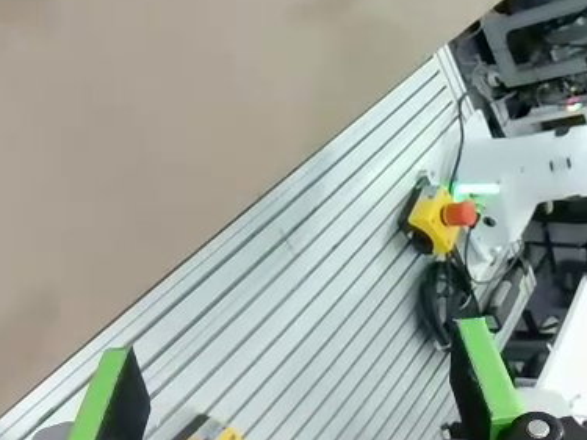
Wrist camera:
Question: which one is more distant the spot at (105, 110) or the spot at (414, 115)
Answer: the spot at (414, 115)

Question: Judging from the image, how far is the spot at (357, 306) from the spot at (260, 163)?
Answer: approx. 13.7 inches

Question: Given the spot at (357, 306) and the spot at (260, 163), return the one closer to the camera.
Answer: the spot at (260, 163)

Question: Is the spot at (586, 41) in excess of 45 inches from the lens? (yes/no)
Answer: yes

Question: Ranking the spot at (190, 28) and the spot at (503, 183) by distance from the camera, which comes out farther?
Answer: the spot at (503, 183)

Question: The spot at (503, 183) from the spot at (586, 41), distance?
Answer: approx. 75.5 inches

